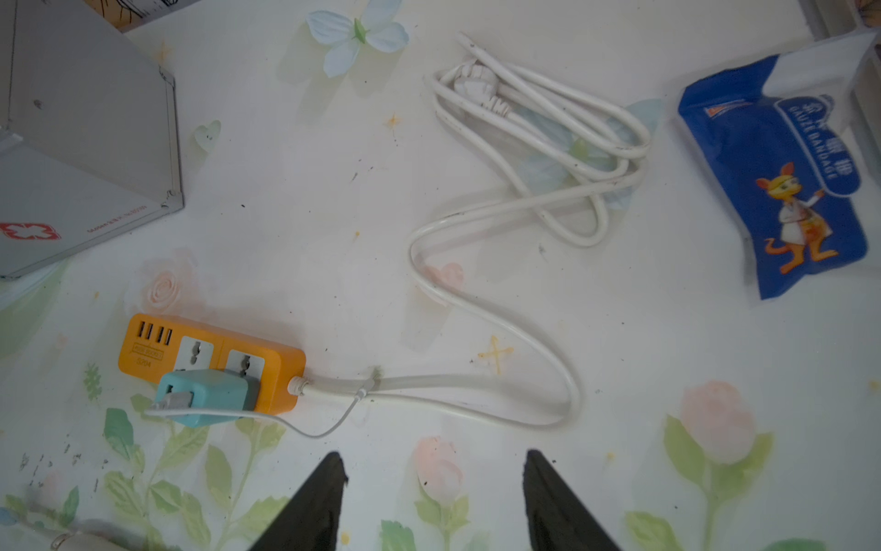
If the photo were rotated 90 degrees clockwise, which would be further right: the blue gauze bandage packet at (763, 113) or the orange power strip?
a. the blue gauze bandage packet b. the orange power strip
a. the blue gauze bandage packet
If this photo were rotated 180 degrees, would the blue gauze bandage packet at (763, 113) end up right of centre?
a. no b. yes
a. no
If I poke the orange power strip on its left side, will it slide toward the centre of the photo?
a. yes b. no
a. yes
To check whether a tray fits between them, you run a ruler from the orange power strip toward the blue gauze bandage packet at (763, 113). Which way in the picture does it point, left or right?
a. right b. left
a. right
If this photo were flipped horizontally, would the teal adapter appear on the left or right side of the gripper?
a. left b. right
b. right
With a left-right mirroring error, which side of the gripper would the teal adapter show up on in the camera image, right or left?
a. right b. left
a. right
